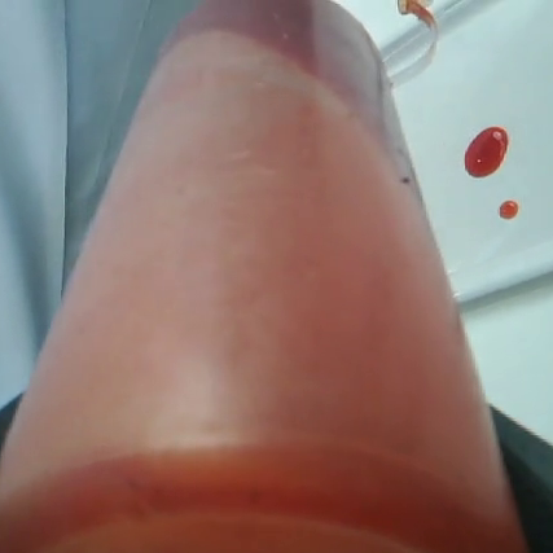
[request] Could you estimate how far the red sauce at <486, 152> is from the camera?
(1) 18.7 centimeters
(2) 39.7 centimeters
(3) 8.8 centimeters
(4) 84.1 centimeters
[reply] 2
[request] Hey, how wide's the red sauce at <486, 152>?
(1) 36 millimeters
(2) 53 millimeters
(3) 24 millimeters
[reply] 3
